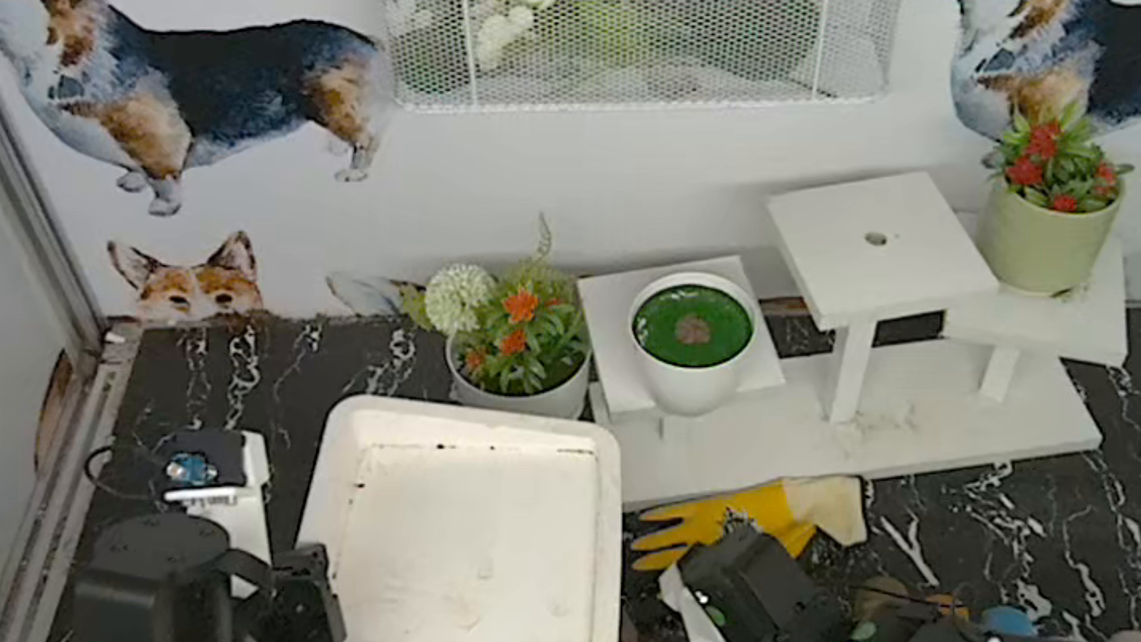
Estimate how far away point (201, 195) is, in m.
1.150
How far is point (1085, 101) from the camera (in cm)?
110.3
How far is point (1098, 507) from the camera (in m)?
1.087
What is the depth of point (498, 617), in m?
0.741
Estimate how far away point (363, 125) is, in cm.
110.1
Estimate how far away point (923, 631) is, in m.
0.665
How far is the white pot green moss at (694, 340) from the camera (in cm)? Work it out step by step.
True span ≈ 11.9 cm
Endpoints: (694, 265), (694, 416)
Apparent span = 416 − 265 = 151 px
Focal length ≈ 1190 px
Distance from the camera = focal length × true span / apparent span = 1190 × 11.9 / 151 = 93.8 cm
